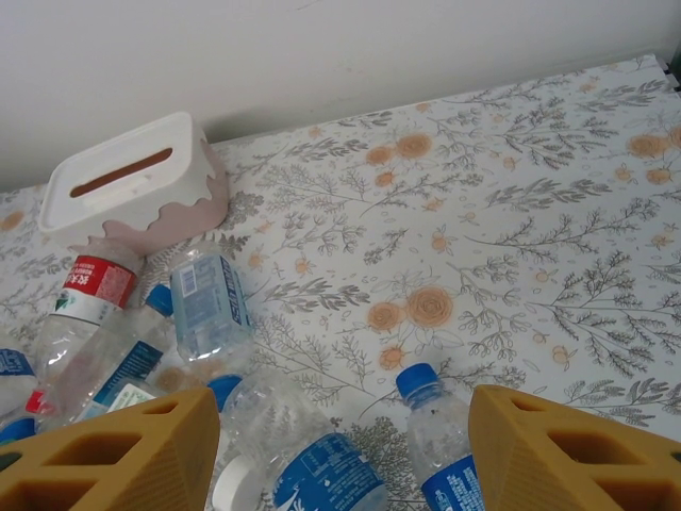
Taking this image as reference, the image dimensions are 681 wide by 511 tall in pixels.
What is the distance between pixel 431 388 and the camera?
29.1 centimetres

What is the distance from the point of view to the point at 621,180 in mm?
378

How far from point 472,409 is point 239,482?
0.257 meters

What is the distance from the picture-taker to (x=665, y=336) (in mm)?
301

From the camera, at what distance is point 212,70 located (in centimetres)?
54.1

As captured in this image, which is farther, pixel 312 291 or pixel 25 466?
pixel 312 291

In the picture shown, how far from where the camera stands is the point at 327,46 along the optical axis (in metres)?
0.508

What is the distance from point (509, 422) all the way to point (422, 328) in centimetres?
28.8

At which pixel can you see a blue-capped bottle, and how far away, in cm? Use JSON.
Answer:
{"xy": [438, 435], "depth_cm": 26.0}

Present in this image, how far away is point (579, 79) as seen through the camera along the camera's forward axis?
0.459m

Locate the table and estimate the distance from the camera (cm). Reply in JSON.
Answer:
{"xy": [553, 192], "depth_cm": 39.2}

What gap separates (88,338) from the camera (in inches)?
15.64

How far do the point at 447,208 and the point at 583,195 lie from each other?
0.122 meters

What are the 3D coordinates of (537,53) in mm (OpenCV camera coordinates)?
(238, -243, 503)

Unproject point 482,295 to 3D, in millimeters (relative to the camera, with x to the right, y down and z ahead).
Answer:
(120, 35, 357)

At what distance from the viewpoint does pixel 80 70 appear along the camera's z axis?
1.802 ft

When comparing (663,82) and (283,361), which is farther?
(663,82)

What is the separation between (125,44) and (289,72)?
205mm

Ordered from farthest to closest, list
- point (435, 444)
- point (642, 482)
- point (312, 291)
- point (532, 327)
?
1. point (312, 291)
2. point (532, 327)
3. point (435, 444)
4. point (642, 482)
